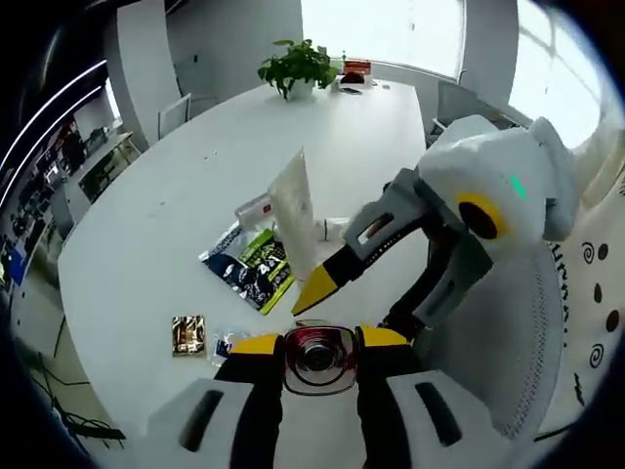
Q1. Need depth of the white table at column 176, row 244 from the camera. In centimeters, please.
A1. 33.6 cm or so.

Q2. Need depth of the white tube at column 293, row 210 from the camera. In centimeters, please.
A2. About 16.0 cm from the camera.

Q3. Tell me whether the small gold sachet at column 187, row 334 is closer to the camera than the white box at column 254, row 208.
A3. Yep

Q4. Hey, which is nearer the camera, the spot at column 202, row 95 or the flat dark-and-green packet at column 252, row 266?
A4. The flat dark-and-green packet at column 252, row 266 is nearer.

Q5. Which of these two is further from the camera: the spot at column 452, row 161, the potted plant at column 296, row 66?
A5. I'd go with the potted plant at column 296, row 66.

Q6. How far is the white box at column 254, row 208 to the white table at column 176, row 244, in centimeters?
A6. ~17.9 cm

